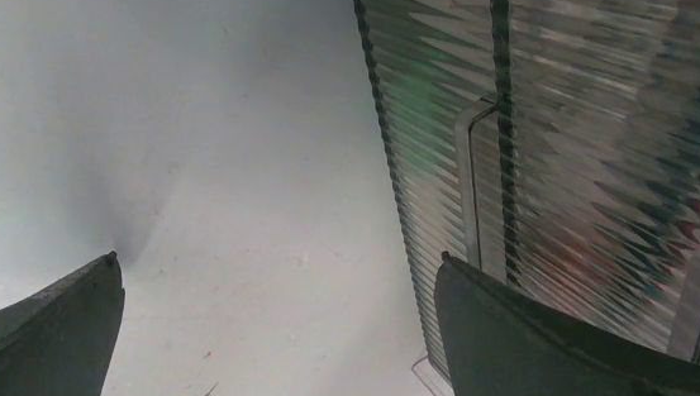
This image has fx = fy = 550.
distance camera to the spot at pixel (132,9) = 0.119 m
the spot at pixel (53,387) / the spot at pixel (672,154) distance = 0.110 m
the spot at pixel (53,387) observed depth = 0.095 m
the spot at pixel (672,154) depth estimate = 0.083 m
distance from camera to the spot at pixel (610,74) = 0.086 m
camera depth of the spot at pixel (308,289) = 0.193 m
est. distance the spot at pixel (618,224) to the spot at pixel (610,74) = 0.028 m
